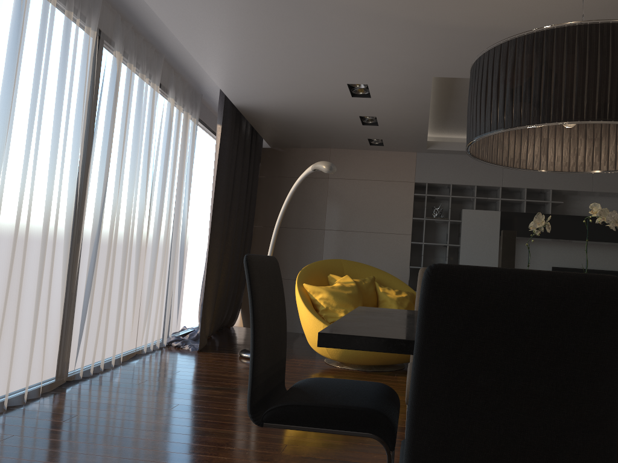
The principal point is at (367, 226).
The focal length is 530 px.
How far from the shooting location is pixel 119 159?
4.05 metres

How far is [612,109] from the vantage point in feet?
5.04

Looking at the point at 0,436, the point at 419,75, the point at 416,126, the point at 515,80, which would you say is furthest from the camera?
the point at 416,126

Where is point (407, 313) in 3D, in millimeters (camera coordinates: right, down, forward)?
(168, 372, 2250)

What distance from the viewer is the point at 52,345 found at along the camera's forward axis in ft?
11.1

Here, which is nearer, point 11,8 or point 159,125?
point 11,8

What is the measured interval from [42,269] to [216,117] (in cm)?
385

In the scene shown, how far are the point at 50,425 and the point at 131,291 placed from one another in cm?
177

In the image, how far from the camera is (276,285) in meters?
2.05

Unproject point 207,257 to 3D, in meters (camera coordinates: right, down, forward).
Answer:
(-1.59, 0.31, 5.28)

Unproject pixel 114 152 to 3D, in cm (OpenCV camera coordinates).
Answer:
(-192, -56, 404)

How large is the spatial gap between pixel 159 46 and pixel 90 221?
1.68 metres

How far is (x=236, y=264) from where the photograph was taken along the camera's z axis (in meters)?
6.54

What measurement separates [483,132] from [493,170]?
5317 mm

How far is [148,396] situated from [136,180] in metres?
1.84

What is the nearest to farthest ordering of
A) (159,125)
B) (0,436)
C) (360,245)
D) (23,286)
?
(0,436) → (23,286) → (159,125) → (360,245)

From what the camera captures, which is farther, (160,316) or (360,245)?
(360,245)

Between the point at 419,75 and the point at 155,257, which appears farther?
the point at 155,257

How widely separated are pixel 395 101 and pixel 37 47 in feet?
9.51

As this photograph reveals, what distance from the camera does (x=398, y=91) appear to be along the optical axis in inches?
185

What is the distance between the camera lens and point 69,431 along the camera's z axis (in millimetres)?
2717

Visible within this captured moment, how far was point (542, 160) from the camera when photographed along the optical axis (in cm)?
213

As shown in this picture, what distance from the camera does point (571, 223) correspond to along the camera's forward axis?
6.80 meters
